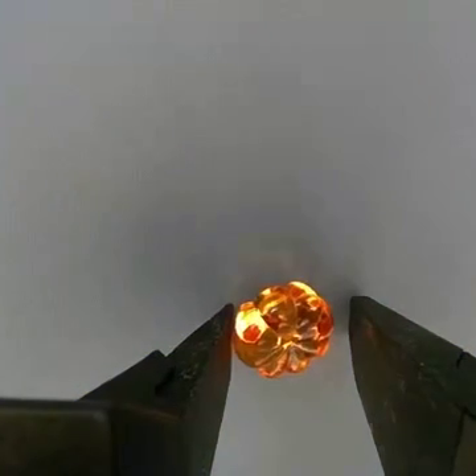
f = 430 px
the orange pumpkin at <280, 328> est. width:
1 inch
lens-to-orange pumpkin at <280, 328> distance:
4 inches
